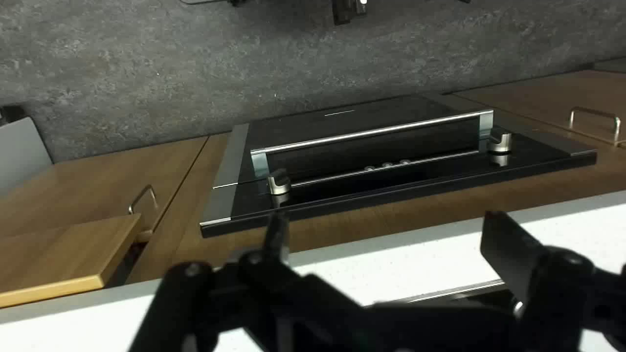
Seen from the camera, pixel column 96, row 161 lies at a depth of 107.8cm.
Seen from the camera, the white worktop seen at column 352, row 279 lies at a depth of 40.1cm.
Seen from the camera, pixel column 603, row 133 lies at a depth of 65.9cm.
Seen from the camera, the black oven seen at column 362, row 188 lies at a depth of 54.7cm.
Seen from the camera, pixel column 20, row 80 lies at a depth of 114.1cm.
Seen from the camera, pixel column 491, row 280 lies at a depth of 41.8cm.
